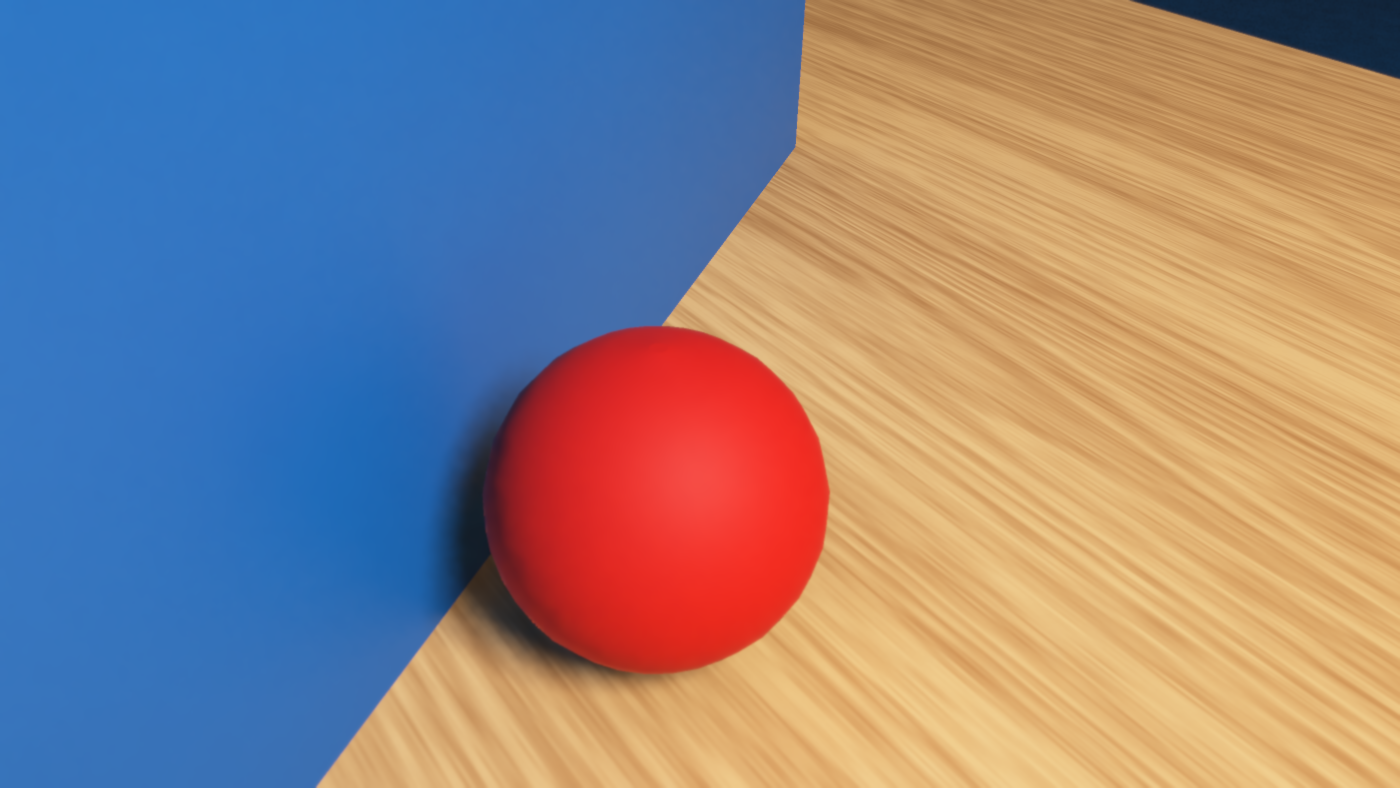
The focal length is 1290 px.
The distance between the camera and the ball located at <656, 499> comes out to 0.160 meters.
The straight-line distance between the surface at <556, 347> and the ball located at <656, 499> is 0.069 meters.
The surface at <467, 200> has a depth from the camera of 0.180 meters.
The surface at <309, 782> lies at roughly 0.167 meters from the camera.
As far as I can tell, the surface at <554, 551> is 0.164 meters from the camera.
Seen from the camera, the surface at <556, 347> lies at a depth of 0.223 meters.
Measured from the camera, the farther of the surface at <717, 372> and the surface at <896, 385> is the surface at <896, 385>.
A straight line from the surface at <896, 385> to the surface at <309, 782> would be 0.141 meters long.
